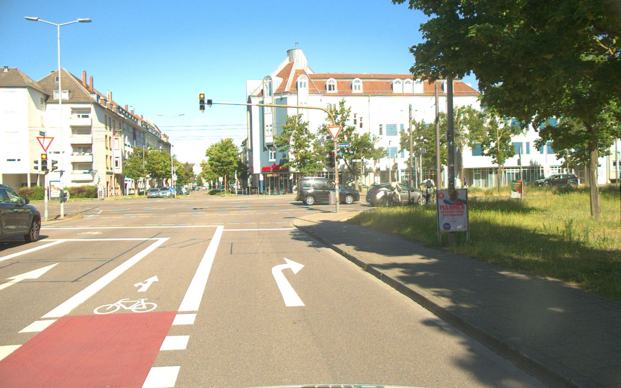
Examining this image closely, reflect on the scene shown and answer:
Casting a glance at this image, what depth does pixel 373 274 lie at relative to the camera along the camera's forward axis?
9225 millimetres

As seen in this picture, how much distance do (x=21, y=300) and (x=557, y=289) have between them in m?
7.36

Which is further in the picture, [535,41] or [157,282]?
[157,282]

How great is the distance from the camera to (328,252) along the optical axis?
12.4m

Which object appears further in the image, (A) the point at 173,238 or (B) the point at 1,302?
(A) the point at 173,238

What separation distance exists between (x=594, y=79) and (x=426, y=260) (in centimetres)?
410

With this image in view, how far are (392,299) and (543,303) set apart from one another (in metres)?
2.00

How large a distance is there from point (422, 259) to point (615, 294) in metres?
3.81

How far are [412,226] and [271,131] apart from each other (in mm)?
63150

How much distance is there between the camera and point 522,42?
723cm

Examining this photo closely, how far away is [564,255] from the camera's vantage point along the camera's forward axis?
29.5 feet

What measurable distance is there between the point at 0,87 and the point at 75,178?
51.0 ft

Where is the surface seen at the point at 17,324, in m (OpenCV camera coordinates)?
(-3.50, 1.49, 6.14)

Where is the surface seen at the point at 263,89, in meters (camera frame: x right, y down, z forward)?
(-7.81, -14.52, 78.15)

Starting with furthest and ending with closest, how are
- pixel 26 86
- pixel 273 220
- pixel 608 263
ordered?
pixel 26 86 > pixel 273 220 > pixel 608 263

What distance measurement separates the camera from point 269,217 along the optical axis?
2602 cm

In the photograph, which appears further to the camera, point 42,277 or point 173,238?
point 173,238

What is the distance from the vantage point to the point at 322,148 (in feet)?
217

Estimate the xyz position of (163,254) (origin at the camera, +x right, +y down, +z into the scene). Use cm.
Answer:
(-362, 144, 1241)

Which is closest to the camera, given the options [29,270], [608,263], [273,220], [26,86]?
[608,263]

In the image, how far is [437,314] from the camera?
20.8ft

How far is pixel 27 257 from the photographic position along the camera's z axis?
12088 mm

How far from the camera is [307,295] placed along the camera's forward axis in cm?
757
